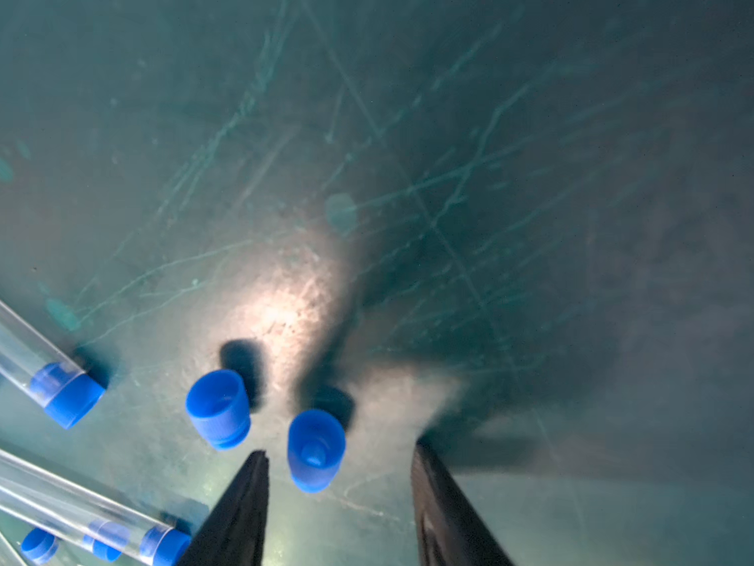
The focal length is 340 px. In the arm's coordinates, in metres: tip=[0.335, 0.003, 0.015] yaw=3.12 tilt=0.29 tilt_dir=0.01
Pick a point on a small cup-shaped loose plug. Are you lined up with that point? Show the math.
Small cup-shaped loose plug: at (315, 451)
Where the gripper would land: (335, 473)
Error right in the picture ≈ -0.004 m
Error up in the picture ≈ 0.012 m
Picture right, in the arm's axes = (cos(yaw), sin(yaw)) = (cos(3.12), sin(3.12)) = (-1.000, 0.022)
Picture up, in the arm's axes = (-sin(yaw), cos(yaw)) = (-0.022, -1.000)
Move = error right × picture right + error up × picture up = -0.004 × (-1.000, 0.022) + 0.012 × (-0.022, -1.000) = (0.004, -0.012) m
Goal = tip + move = (0.335, 0.003) + (0.004, -0.012) = (0.339, -0.009) m
Distance to move = √(0.004² + (-0.012)²) = 0.013 m
Lined up (within 0.02 m)? 0.013 < 0.02, so yes
